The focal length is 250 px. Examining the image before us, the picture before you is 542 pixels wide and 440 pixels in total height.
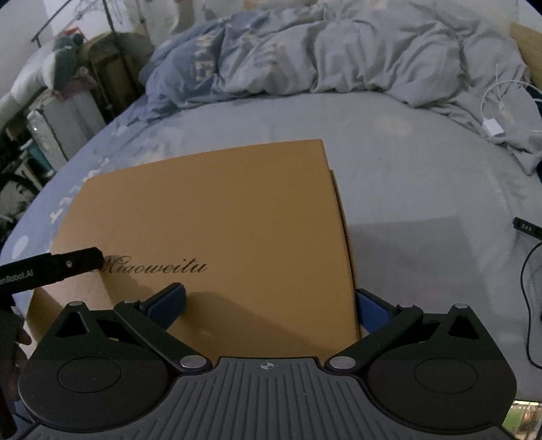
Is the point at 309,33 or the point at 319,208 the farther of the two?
the point at 309,33

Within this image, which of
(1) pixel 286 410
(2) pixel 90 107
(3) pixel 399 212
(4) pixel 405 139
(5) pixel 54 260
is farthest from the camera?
(2) pixel 90 107

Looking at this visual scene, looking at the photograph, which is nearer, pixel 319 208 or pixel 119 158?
pixel 319 208

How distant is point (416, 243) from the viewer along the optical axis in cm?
32.1

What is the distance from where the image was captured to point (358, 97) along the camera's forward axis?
638mm

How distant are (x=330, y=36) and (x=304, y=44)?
99 mm

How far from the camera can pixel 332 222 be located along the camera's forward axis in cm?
15.0

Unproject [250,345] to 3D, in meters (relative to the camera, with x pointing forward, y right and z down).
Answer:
(0.116, -0.008, 0.058)

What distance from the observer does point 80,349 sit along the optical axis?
50mm

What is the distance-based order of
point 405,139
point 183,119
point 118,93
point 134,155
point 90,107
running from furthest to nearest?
point 118,93 > point 90,107 > point 183,119 > point 134,155 > point 405,139

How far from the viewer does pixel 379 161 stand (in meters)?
0.447

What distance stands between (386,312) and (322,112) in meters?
0.617

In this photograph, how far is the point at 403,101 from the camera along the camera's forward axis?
23.24 inches

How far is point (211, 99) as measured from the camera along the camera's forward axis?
76.9 cm

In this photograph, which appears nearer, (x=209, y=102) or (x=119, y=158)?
(x=119, y=158)

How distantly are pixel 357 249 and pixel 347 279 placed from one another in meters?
0.225

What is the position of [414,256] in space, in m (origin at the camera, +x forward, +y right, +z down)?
(0.309, 0.204, 0.040)

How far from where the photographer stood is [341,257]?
136 mm

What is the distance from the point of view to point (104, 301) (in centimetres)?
13.8

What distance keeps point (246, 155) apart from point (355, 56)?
682mm

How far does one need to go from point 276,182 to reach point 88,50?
159.7cm

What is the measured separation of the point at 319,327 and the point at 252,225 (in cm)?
7.4

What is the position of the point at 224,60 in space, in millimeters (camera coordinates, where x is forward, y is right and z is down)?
(764, -153, -597)
